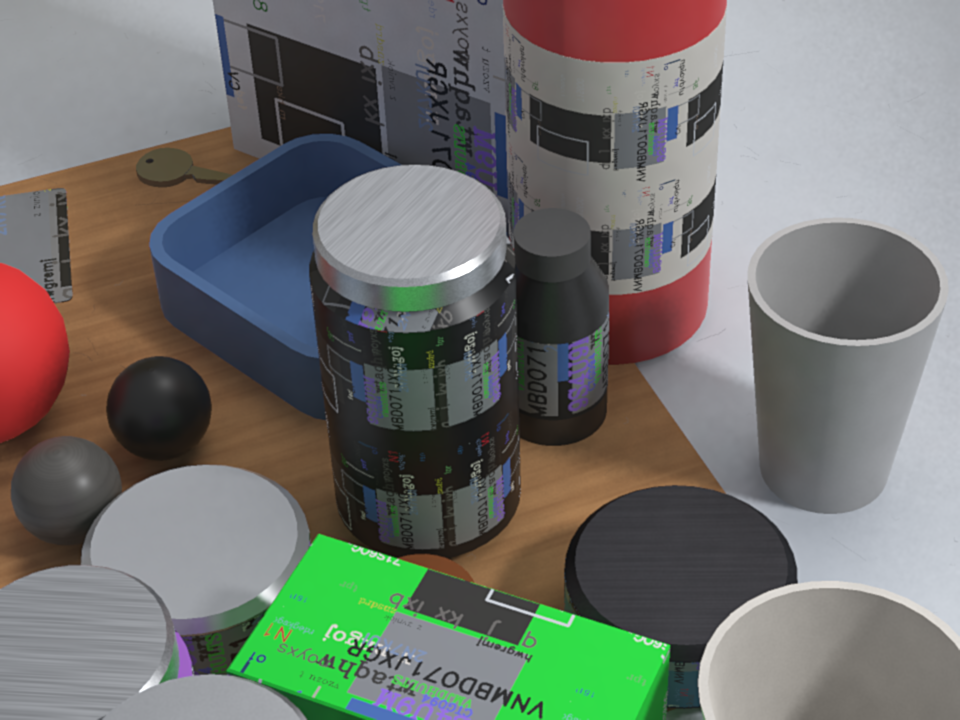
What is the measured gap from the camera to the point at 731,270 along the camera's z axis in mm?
883

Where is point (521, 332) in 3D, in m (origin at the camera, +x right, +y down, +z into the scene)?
(0.016, -0.011, 0.763)

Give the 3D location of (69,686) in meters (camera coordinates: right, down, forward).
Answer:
(-0.117, 0.093, 0.550)

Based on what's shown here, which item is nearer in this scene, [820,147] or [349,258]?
[349,258]

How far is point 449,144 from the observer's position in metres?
0.869

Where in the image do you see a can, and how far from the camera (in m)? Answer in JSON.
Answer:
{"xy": [674, 570], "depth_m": 0.702}

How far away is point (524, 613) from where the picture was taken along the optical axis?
63.8 cm

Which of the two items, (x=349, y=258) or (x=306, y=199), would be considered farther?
(x=306, y=199)

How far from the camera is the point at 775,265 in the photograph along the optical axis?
2.450 ft

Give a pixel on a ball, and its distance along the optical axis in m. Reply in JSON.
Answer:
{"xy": [63, 488], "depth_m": 0.739}

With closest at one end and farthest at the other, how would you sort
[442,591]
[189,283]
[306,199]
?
[442,591]
[189,283]
[306,199]

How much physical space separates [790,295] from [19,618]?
1.105 feet

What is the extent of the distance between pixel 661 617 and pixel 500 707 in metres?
0.097

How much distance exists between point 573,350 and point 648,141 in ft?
0.286

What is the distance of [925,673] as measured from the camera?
63.1 centimetres

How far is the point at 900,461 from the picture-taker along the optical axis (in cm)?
79.0

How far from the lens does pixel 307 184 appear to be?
917mm

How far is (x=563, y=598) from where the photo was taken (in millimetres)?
739

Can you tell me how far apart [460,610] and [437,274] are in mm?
114
